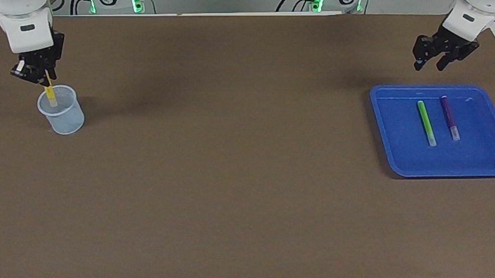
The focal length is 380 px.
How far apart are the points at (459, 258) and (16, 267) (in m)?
0.94
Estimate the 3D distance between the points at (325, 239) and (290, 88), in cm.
41.0
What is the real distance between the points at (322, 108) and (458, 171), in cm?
35.5
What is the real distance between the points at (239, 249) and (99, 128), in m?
0.46
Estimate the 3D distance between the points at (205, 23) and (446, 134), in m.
0.76
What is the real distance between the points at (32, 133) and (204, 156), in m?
0.45
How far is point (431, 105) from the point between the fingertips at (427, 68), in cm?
15.4
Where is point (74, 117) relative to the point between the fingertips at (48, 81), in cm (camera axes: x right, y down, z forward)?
-1.1, 9.0, 16.6
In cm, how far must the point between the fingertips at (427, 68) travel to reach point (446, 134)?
19.3
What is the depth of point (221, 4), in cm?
204.2
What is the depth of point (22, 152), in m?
0.95
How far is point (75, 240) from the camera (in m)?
0.84
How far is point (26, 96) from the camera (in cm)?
104.5
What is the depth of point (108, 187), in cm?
90.7
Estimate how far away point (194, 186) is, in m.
0.91
